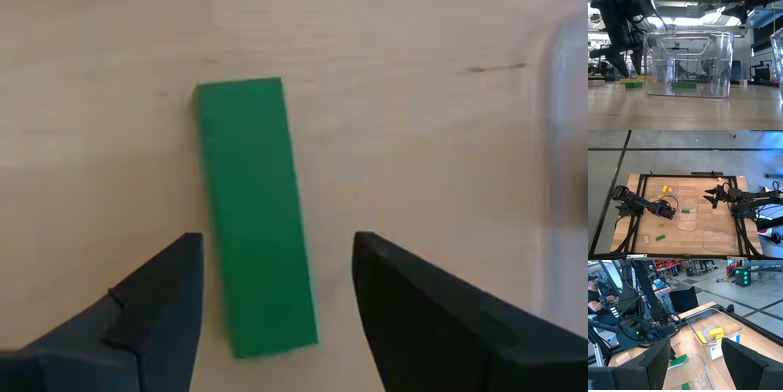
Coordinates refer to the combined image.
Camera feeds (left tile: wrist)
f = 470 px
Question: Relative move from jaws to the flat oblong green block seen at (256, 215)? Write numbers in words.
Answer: Left by three millimetres, up by five millimetres and forward by ten millimetres

